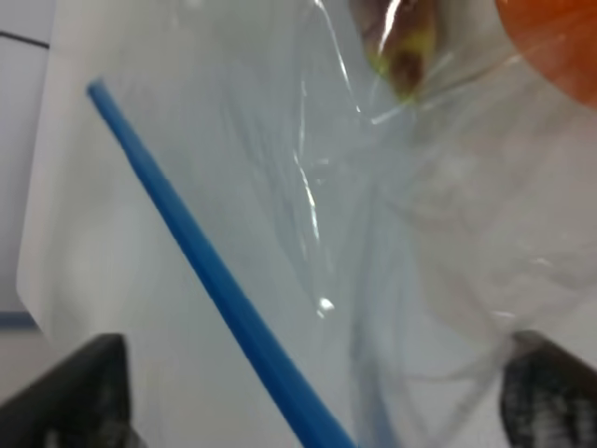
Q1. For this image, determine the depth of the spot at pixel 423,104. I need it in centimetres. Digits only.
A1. 25.0

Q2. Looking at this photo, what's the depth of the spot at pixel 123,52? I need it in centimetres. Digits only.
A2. 53.0

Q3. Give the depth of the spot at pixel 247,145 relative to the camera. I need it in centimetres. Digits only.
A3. 35.8

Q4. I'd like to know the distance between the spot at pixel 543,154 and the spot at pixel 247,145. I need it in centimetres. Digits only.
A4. 19.6

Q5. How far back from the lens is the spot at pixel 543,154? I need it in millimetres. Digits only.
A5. 205

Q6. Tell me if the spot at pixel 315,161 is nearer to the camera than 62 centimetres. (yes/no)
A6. Yes.

